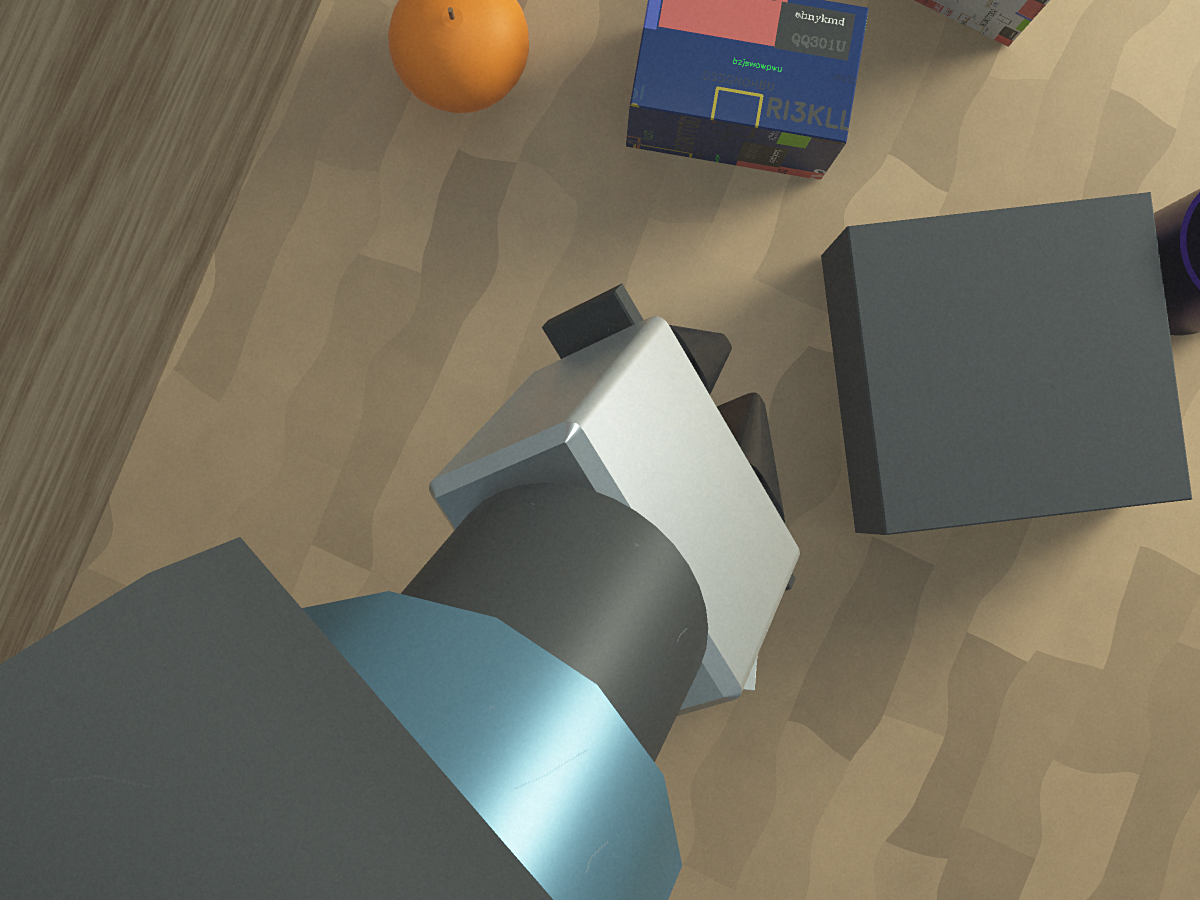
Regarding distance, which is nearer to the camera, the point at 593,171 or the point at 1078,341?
the point at 1078,341

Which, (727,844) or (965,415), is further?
(727,844)

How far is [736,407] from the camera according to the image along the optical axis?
36.8 centimetres

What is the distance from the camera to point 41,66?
1640mm

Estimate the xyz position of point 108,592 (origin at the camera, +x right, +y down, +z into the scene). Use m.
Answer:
(-0.261, 0.076, 0.712)

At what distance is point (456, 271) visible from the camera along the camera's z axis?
0.721 meters

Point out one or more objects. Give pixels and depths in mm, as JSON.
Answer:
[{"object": "box", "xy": [1004, 365], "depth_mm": 645}]

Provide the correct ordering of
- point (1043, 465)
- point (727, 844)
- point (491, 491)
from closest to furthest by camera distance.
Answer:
point (491, 491) < point (1043, 465) < point (727, 844)

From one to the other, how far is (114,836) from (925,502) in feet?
1.794

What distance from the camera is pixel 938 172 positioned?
0.726 m

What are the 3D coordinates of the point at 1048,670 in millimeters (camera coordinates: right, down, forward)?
(238, 117, 714)

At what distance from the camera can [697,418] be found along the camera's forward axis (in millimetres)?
310

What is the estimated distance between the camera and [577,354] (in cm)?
32.3

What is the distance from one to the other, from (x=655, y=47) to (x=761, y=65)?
0.171 feet

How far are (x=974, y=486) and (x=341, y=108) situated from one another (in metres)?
0.386

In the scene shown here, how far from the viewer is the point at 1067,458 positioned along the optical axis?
643 millimetres

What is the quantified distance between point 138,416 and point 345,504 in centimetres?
100.1

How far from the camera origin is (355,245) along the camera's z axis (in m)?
0.722
